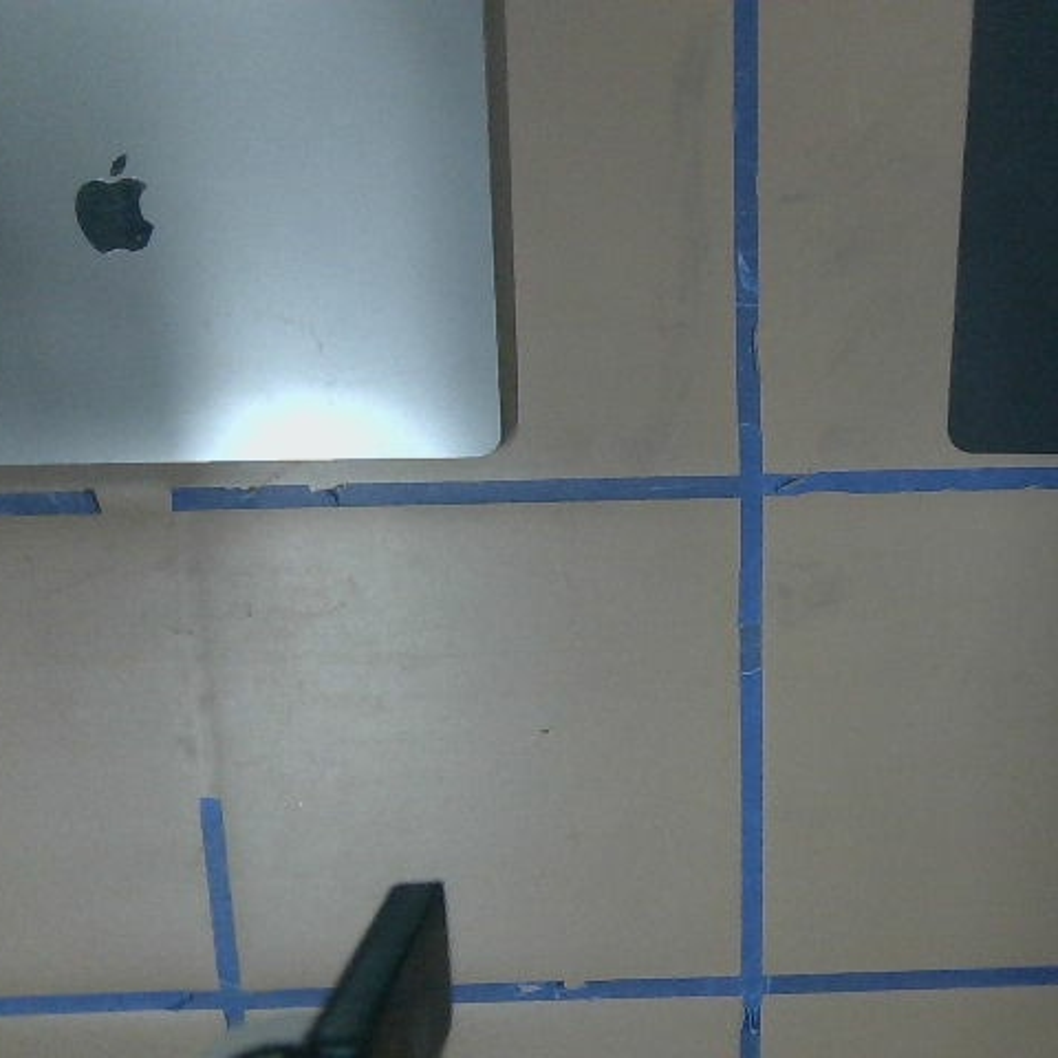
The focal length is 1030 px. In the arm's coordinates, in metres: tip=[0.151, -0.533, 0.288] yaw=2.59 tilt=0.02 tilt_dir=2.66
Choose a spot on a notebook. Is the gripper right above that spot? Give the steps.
Notebook: pixel (234, 221)
Spot straight below the gripper: (694, 587)
Offset right in the image ~ -0.183 m
Offset up in the image ~ 0.158 m
Image right, in the arm's axes = (cos(yaw), sin(yaw)) = (cos(2.59), sin(2.59)) = (-0.852, 0.524)
Image up, in the arm's axes = (-sin(yaw), cos(yaw)) = (-0.524, -0.852)
Move = offset right * image right + offset up * image up = -0.183 * (-0.852, 0.524) + 0.158 * (-0.524, -0.852) = (0.073, -0.231) m
Goal = tip + move = (0.151, -0.533) + (0.073, -0.231) = (0.224, -0.764) m
Length of the move = sqrt(0.073**2 + (-0.231)**2) = 0.242 m
Lined up (within 0.02 m)? 0.242 >= 0.02, so no
